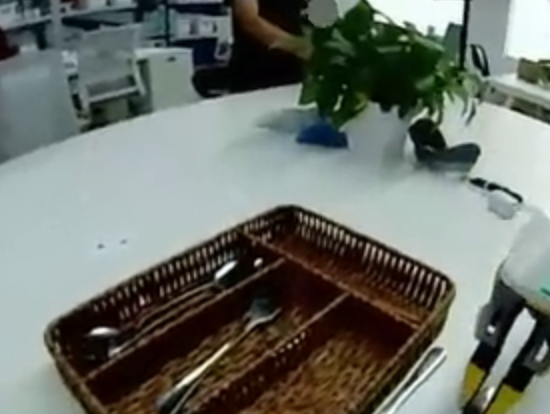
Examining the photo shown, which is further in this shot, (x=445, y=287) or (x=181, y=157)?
(x=181, y=157)

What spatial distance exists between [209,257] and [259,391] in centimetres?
18.9

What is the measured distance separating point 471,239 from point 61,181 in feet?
2.46

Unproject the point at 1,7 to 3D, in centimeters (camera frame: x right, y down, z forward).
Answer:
(-288.9, -237.5, 354.7)

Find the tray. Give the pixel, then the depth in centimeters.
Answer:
(249, 373), 31.1 centimeters

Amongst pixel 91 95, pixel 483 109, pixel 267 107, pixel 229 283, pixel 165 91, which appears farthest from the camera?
pixel 165 91

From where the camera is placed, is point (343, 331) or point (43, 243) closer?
point (343, 331)

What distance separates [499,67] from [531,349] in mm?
5554

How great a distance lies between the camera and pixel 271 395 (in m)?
0.33

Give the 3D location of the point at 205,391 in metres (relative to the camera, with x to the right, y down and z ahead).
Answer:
(-0.061, 0.157, 0.335)

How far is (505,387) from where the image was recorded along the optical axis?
0.30 m

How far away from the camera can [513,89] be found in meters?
2.89

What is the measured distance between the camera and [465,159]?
80.7 cm

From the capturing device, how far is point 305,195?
0.71 meters

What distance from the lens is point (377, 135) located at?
0.87 meters

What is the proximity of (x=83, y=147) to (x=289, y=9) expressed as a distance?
1016 mm

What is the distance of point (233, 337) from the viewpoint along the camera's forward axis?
1.299 feet

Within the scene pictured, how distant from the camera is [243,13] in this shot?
1.46m
